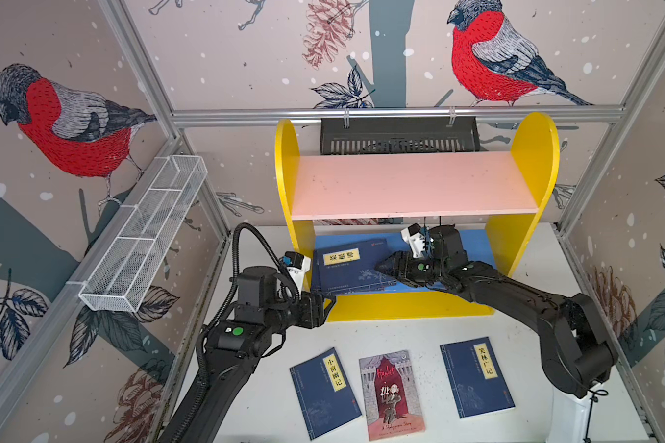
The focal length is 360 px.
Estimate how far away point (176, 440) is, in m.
0.42
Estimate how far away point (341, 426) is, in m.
0.81
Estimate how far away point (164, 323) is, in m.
0.95
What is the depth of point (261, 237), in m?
0.66
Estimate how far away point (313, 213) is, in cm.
69.1
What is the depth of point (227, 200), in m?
1.18
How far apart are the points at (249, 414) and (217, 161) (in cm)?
72.0
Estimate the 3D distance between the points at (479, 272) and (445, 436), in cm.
39.3
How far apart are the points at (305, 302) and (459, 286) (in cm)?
30.6
